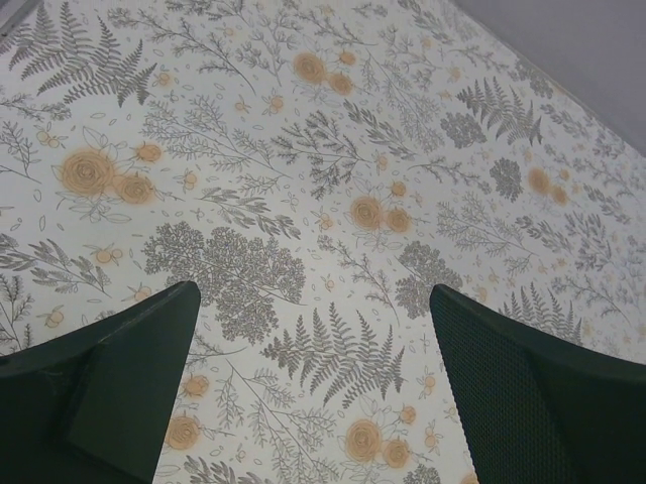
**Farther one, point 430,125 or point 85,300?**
Point 430,125

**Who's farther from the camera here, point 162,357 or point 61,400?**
Point 162,357

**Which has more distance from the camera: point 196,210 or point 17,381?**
Point 196,210

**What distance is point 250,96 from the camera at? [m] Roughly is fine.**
Roughly 0.42 metres

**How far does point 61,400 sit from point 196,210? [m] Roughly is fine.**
Roughly 0.32 metres

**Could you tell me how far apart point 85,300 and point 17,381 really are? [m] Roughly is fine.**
Roughly 0.31 metres

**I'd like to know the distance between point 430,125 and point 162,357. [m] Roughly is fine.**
Roughly 0.47 metres

